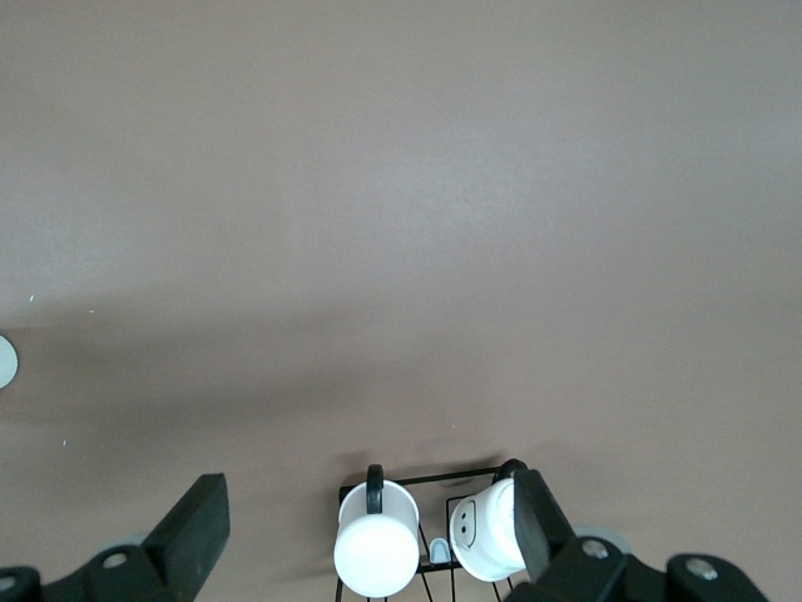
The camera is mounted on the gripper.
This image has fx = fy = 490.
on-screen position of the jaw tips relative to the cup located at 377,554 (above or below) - above
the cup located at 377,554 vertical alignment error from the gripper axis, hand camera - down 0.235 meters
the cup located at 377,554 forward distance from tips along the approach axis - 0.305 meters
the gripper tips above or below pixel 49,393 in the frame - below
